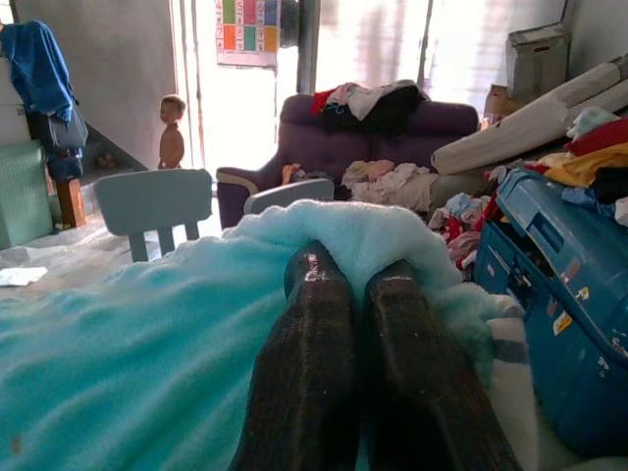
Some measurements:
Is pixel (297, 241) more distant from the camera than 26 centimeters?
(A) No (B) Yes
A
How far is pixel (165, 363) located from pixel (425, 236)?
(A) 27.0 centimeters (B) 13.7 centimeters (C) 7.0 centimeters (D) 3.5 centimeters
C
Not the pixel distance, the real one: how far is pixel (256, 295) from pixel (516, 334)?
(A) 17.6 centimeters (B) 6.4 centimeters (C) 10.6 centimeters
B
